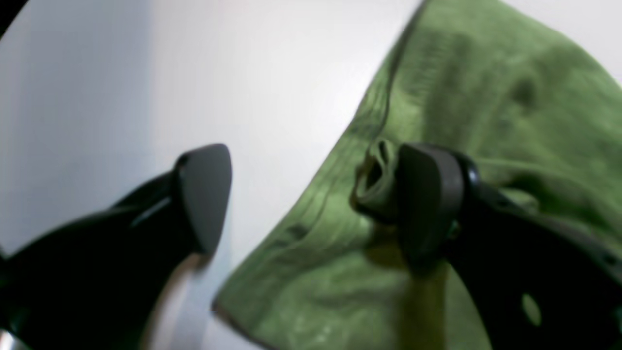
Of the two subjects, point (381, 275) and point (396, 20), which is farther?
point (396, 20)

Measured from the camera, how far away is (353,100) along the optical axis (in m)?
0.13

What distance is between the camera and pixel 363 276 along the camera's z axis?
98 millimetres

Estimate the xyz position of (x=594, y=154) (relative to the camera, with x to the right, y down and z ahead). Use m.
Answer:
(0.116, -0.010, 0.108)

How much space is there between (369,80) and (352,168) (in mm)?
51

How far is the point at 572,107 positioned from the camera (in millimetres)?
113

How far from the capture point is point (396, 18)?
5.48 inches

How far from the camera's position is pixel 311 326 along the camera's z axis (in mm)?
94

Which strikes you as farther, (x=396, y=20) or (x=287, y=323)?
(x=396, y=20)

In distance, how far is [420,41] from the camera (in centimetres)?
11.6

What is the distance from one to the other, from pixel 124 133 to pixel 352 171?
110 mm

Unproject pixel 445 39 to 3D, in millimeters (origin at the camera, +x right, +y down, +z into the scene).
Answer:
(57, -61, 116)

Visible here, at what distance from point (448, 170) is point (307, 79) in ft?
0.28

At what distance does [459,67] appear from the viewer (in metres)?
0.12

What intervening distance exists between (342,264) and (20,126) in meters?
0.17

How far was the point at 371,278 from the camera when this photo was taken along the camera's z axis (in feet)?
0.32

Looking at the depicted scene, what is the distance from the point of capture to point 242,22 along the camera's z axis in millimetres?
138

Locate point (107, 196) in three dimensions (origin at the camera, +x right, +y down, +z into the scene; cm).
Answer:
(-9.6, 0.8, 12.0)

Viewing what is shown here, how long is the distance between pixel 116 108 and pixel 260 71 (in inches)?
2.86
